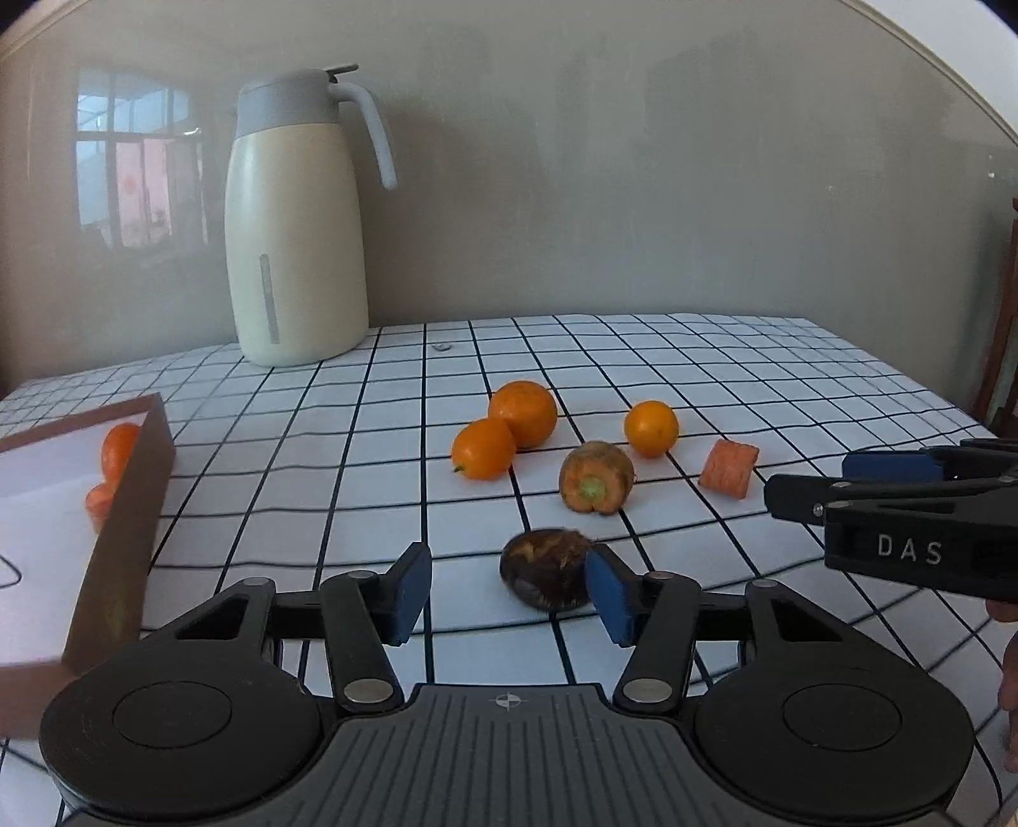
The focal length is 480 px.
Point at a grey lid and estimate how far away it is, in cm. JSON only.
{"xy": [287, 98], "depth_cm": 29.3}
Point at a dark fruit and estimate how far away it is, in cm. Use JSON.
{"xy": [542, 563], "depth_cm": 17.0}
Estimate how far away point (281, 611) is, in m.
0.085
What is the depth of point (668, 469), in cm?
26.0
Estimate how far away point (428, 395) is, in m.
0.345
